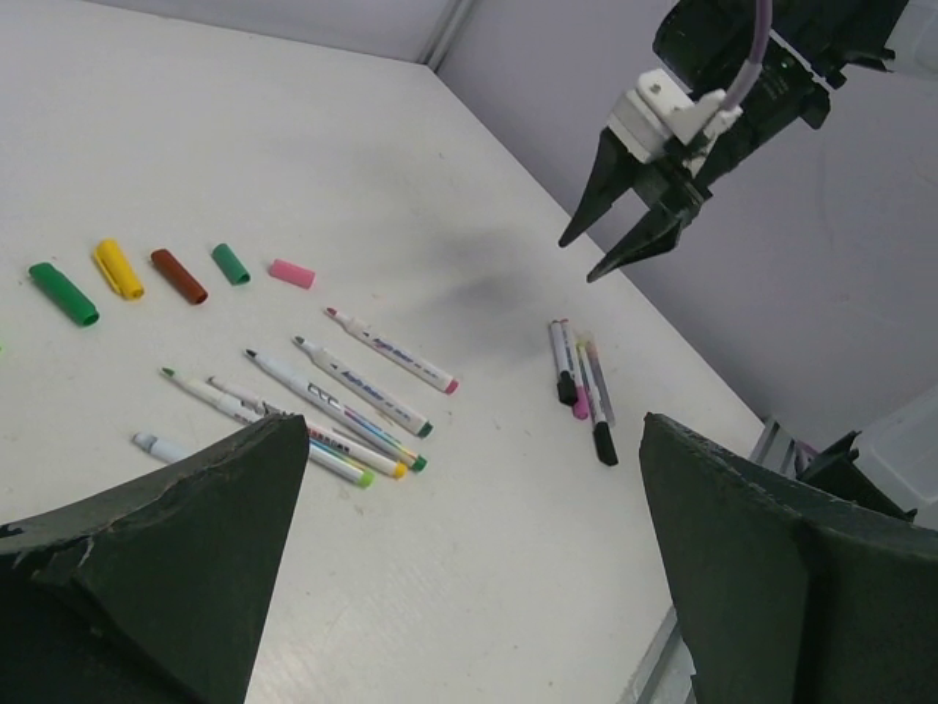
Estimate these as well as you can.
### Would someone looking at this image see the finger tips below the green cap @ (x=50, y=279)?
Yes.

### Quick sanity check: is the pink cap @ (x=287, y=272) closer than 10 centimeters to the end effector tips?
No.

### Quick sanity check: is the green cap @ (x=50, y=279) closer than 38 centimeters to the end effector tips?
Yes.

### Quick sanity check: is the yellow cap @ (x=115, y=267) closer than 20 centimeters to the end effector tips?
No.

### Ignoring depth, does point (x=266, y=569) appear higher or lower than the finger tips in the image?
Lower.

